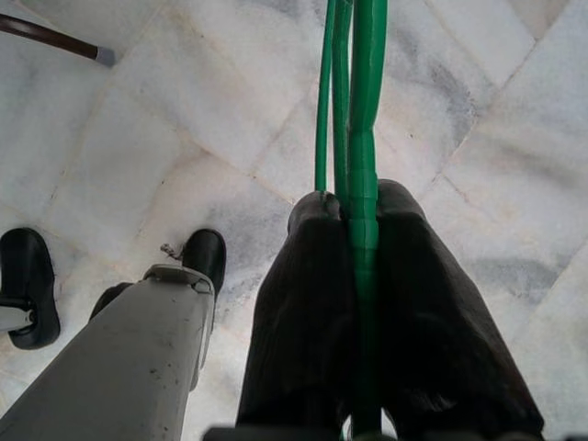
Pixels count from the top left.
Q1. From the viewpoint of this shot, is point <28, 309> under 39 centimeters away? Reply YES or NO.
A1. NO

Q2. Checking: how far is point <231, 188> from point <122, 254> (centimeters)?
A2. Somewhere around 20.7 centimeters.

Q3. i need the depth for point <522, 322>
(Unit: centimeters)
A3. Roughly 71.3 centimeters.

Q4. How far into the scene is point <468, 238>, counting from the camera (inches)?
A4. That's 26.8 inches.

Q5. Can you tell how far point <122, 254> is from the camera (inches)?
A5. Roughly 23.9 inches from the viewpoint.

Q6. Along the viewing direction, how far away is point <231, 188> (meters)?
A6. It's 0.623 meters away.

